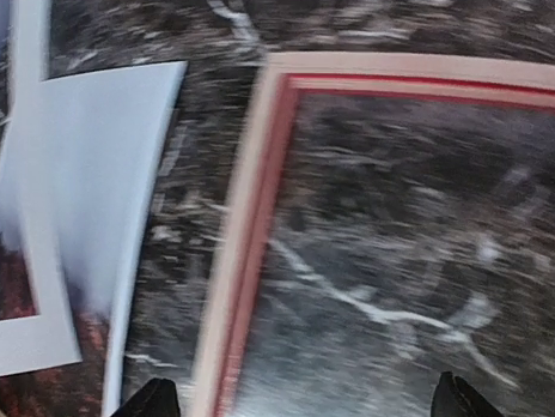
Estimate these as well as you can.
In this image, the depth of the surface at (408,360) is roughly 20.9 centimetres.
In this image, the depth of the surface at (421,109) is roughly 22.8 centimetres.
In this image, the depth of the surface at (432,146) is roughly 22.2 centimetres.
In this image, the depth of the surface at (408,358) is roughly 20.9 centimetres.
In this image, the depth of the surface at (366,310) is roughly 22.4 centimetres.
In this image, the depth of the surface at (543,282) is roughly 18.2 centimetres.
